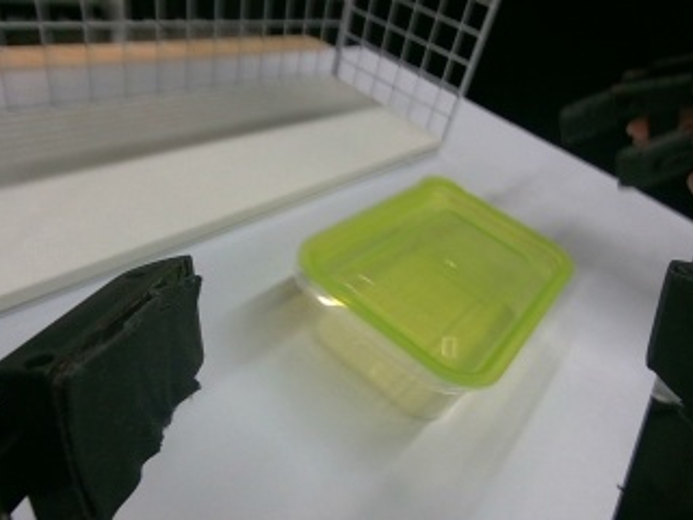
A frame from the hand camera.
Measured in 3D, the distance from pixel (x=382, y=378) to pixel (x=310, y=167) is 183 millimetres.
Measured in 3D, the distance from pixel (x=148, y=345) to pixel (x=87, y=391) is 14 millimetres.
Measured in 3D, the distance from pixel (x=135, y=419) to pixel (x=308, y=139) is 343 millimetres.
Seen from the camera, pixel (x=135, y=419) lies at a depth of 75 millimetres.
Measured from the camera, pixel (x=148, y=345) is 77 millimetres away.
The distance between the lens and pixel (x=87, y=391) is 64 millimetres.
